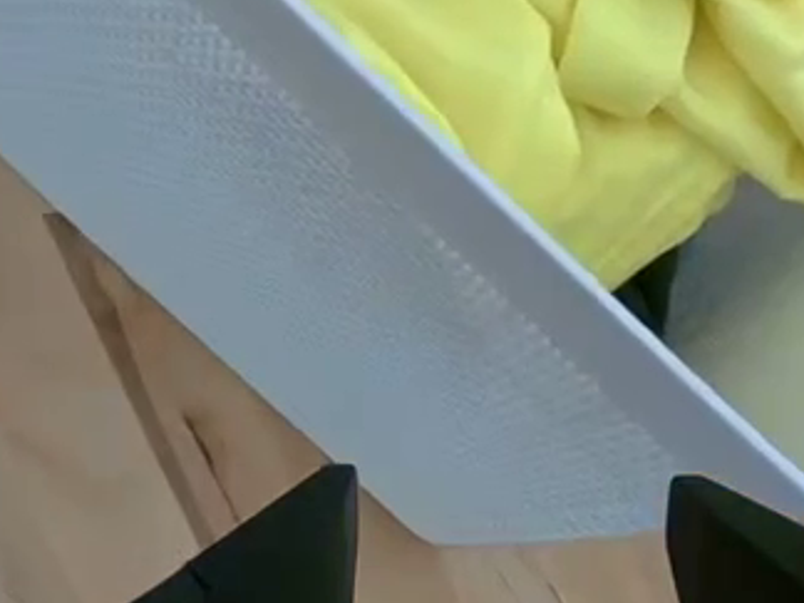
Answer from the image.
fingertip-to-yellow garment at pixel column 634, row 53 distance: 17.4 centimetres.
